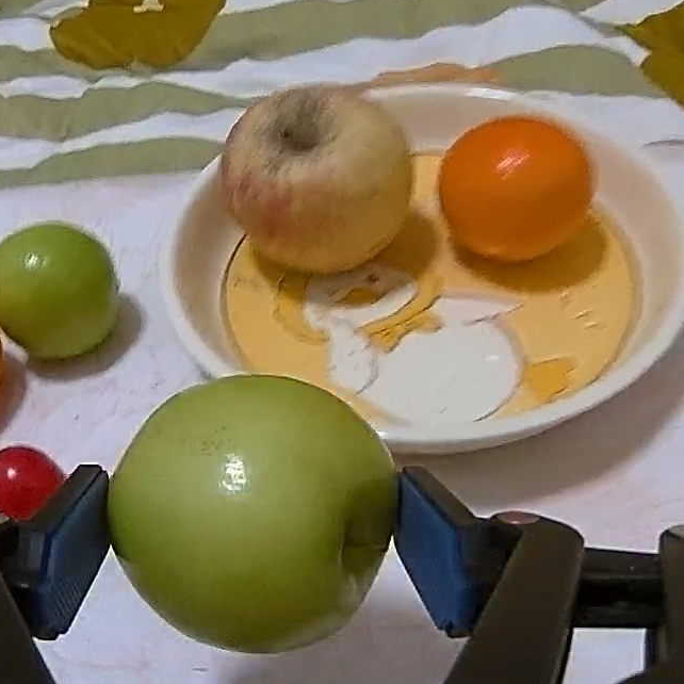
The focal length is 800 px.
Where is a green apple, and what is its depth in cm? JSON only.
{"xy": [255, 495], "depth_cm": 11.5}
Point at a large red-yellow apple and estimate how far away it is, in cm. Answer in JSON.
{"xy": [314, 164], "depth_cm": 27.2}
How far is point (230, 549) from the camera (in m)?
0.11
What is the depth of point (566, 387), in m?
0.25
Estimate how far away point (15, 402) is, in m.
0.30
